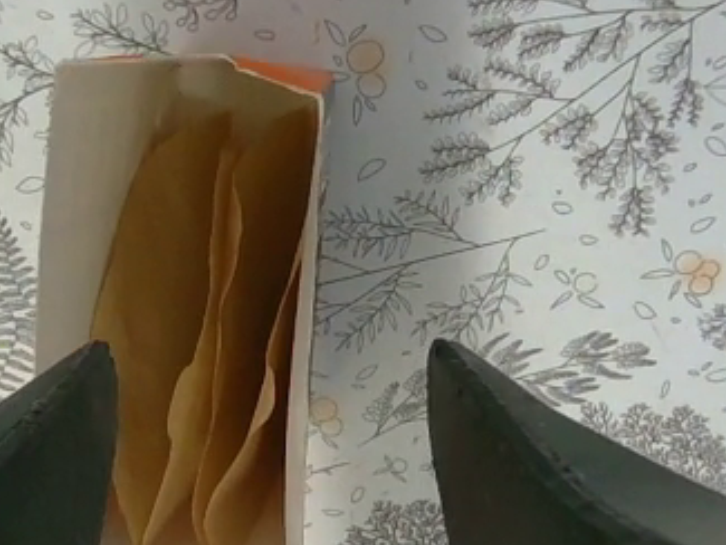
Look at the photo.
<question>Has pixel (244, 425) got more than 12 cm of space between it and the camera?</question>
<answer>yes</answer>
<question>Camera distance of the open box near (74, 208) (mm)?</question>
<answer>200 mm</answer>
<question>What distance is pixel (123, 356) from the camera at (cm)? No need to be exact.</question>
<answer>23 cm</answer>
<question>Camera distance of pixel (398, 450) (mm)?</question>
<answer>339 mm</answer>
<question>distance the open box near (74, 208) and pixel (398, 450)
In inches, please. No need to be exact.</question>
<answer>7 in</answer>
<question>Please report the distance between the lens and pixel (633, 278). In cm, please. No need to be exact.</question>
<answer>33 cm</answer>
